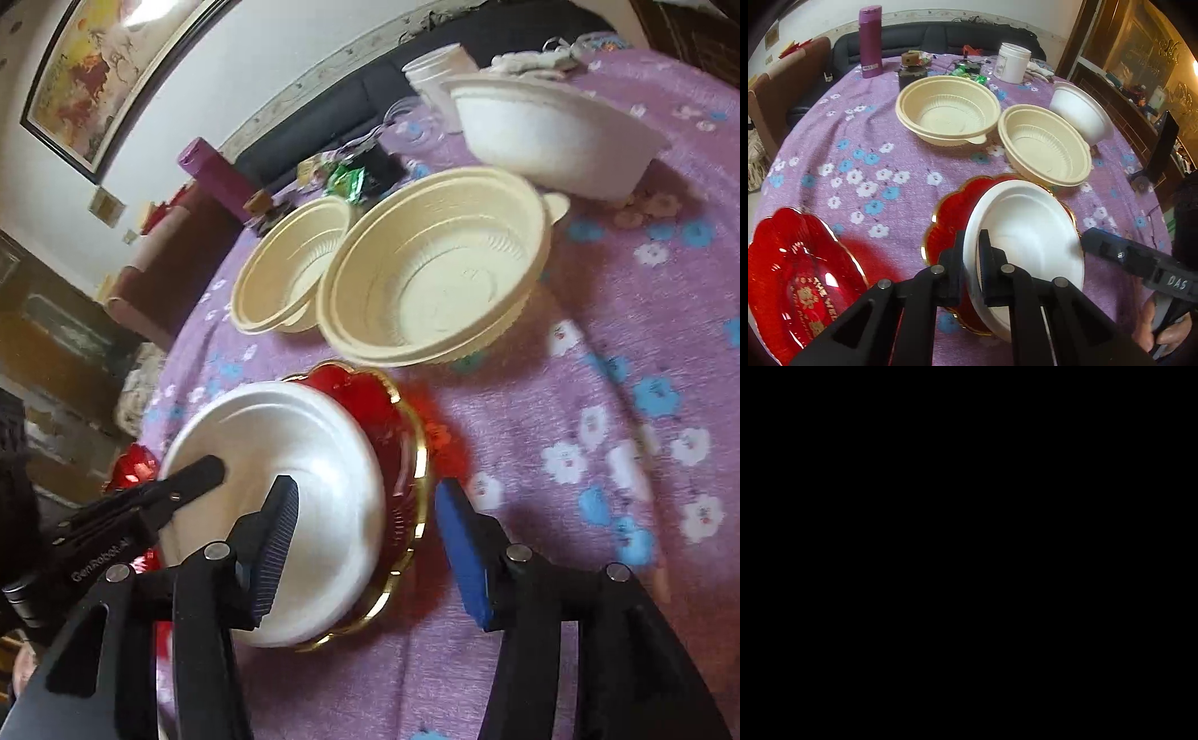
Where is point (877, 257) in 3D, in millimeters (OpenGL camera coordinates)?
(-93, -67, -141)

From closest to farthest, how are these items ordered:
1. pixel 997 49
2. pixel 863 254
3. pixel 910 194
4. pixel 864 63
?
pixel 863 254 → pixel 910 194 → pixel 864 63 → pixel 997 49

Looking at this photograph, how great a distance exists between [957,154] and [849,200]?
0.151 m

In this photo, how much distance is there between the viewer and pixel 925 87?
0.776 feet

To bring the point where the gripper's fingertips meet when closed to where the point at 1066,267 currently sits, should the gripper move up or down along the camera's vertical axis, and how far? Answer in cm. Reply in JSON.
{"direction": "down", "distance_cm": 4.1}

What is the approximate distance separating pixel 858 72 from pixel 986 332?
65.1 cm

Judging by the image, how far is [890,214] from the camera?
0.554ft

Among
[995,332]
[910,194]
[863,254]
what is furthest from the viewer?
[910,194]

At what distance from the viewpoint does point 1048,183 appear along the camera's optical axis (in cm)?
18.4

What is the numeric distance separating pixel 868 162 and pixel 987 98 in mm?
199

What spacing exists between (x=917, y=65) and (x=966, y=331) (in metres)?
0.406

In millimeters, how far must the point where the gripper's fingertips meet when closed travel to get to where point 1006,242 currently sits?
44

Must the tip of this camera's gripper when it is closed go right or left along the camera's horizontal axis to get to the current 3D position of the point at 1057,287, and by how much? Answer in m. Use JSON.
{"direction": "right", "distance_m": 0.038}

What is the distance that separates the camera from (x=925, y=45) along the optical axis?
93.3cm

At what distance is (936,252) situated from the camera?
0.443 feet

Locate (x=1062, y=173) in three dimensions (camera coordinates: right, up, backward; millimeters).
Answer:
(138, 24, -239)

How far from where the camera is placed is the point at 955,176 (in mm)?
209

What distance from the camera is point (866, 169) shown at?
0.630 ft

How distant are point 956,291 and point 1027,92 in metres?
0.460

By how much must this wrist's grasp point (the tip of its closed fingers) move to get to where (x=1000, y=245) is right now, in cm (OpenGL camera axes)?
(2.6, -1.7, -2.2)

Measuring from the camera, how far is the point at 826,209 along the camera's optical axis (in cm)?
15.2

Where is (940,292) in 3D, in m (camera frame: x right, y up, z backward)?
(-0.014, -0.046, -0.067)

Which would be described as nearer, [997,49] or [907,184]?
[907,184]

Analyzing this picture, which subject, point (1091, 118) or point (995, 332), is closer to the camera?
point (995, 332)

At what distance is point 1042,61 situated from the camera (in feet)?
3.147

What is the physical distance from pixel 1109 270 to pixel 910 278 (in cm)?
25.6

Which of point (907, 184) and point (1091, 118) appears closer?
point (907, 184)
